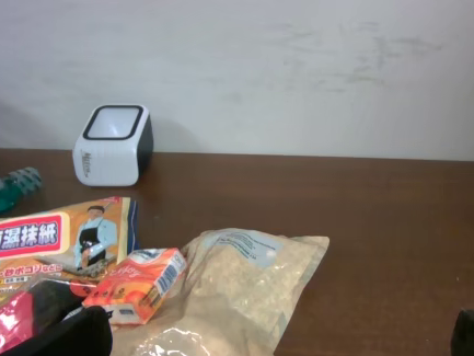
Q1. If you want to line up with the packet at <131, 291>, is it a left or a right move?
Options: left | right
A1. left

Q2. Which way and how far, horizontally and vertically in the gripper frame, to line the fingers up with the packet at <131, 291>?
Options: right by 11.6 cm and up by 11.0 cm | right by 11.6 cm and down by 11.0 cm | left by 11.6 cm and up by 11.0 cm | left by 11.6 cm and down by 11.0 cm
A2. left by 11.6 cm and down by 11.0 cm

